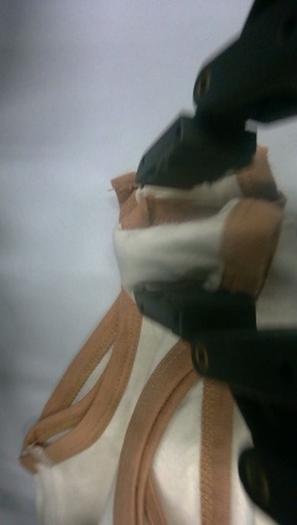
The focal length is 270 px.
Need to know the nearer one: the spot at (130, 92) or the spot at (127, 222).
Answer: The spot at (127, 222).
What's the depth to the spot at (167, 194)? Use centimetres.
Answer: 10.6 cm.
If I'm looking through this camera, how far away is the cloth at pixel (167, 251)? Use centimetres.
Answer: 10.3 cm.
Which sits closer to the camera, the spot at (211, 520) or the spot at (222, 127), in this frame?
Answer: The spot at (222, 127).
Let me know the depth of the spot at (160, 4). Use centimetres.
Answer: 13.5 cm.
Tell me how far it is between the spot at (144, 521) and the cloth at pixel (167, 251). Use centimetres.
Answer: 11.7 cm.
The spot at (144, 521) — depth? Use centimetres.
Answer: 11.5 cm.
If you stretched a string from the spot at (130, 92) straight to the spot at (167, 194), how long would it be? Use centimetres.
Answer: 7.3 cm.
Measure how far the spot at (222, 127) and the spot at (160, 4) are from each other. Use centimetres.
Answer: 11.2 cm.
